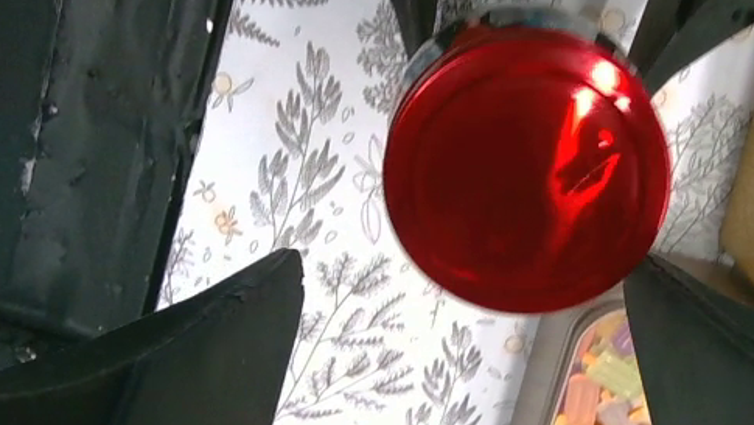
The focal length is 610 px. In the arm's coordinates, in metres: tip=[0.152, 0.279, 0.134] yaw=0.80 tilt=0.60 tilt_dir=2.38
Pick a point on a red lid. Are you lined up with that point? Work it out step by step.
Red lid: at (524, 170)
Where the gripper would land if lowered vertically: (462, 263)
Error right in the image ~ 0.014 m
Error up in the image ~ 0.026 m
Image right, in the arm's axes = (cos(yaw), sin(yaw)) = (cos(0.80), sin(0.80)) = (0.697, 0.717)
Image up, in the arm's axes = (-sin(yaw), cos(yaw)) = (-0.717, 0.697)
Move = error right * image right + error up * image up = 0.014 * (0.697, 0.717) + 0.026 * (-0.717, 0.697) = (-0.009, 0.028) m
New position = tip + move = (0.152, 0.279) + (-0.009, 0.028) = (0.143, 0.307) m
Distance to move = sqrt((-0.009)**2 + 0.028**2) = 0.029 m
Lined up (within 0.02 m)? 0.029 >= 0.02, so no
